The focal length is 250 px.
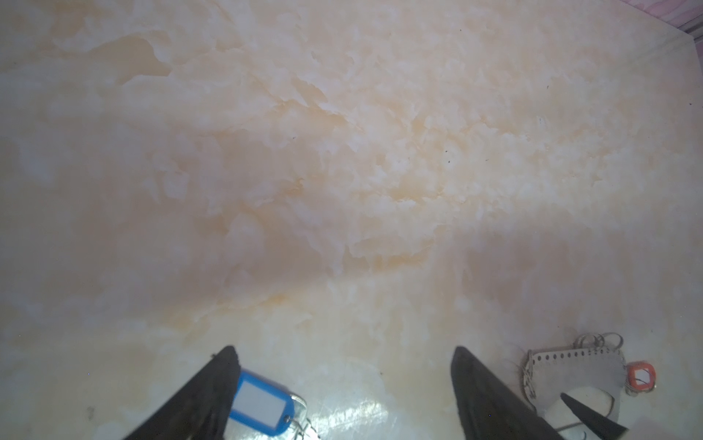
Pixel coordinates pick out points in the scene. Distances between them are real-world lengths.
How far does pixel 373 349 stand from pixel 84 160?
21.3cm

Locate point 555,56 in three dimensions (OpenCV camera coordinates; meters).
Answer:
(0.264, -0.189, 0.304)

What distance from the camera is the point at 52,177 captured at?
0.443 feet

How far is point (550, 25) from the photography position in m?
0.309

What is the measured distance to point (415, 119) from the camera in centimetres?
22.0

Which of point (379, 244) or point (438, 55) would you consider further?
point (438, 55)

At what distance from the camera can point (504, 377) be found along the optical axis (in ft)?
0.708

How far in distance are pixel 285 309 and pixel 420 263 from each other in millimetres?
112

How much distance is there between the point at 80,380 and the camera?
128 mm

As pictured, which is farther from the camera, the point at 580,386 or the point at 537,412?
the point at 580,386

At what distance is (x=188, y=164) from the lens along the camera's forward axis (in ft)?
0.517

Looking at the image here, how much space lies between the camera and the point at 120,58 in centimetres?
15.3

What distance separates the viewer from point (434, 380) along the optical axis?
19.3cm

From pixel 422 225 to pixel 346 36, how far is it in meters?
0.163

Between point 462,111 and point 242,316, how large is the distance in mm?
254

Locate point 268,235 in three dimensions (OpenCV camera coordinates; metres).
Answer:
(-0.050, 0.010, 0.167)

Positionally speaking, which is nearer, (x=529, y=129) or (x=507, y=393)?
(x=507, y=393)

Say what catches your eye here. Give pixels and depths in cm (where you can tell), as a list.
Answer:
- orange-tagged key (641,375)
- blue tag (262,403): 14.9 cm
